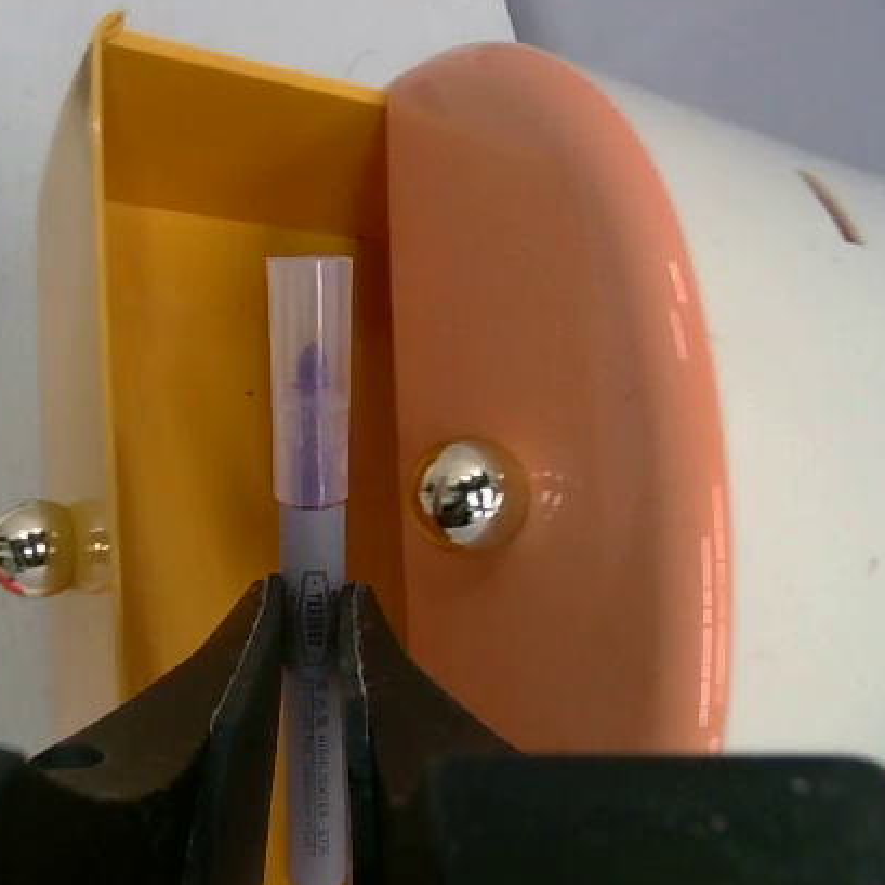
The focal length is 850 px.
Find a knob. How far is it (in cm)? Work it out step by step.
Position in the image: (470, 483)
Edge pixels: (414, 494), (524, 494)
Apparent size = 524 - 414 = 110 px
True size ≈ 2.1 cm
Depth = focal length × true size / apparent size = 850 × 2.1 / 110 = 16.2 cm
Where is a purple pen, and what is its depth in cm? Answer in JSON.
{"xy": [312, 288], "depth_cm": 12.8}
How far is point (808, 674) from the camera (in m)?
0.140
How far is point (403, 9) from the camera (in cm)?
43.4
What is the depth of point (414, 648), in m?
0.188
